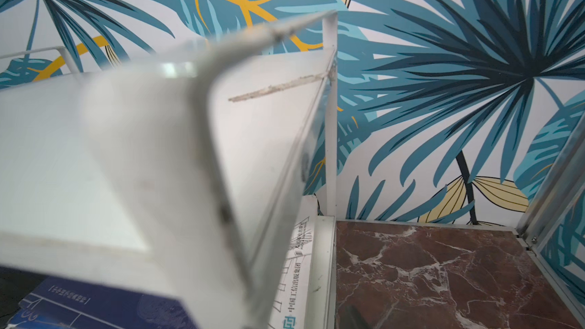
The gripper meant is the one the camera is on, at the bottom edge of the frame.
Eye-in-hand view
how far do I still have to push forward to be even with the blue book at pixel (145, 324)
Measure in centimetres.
4.8cm
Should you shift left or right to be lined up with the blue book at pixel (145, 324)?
Left
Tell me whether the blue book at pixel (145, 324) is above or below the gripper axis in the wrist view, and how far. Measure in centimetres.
7.8cm down
